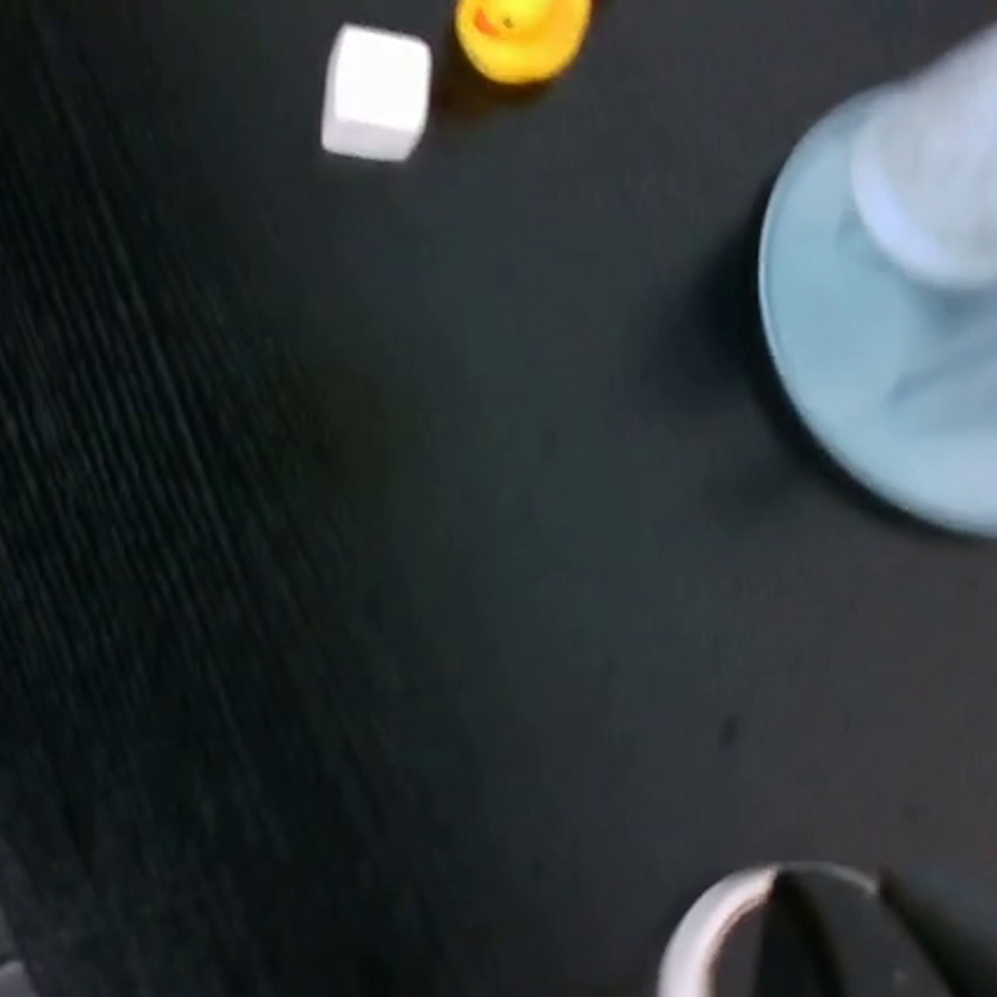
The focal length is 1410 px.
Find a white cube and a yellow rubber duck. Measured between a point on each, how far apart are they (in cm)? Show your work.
White cube: at (380, 80), depth: about 55.2 cm
Yellow rubber duck: at (520, 40), depth: about 57.0 cm
Gap across the image: about 6.1 cm
Depth gap = 57.0 - 55.2 = 1.8 cm
Straight-line distance = sqrt(gap across the image^2 + depth gap^2) = sqrt(6.1^2 + 1.8^2) = 6.4 cm
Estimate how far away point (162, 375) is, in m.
0.53
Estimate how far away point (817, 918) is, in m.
0.10
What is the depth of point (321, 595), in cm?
52.9
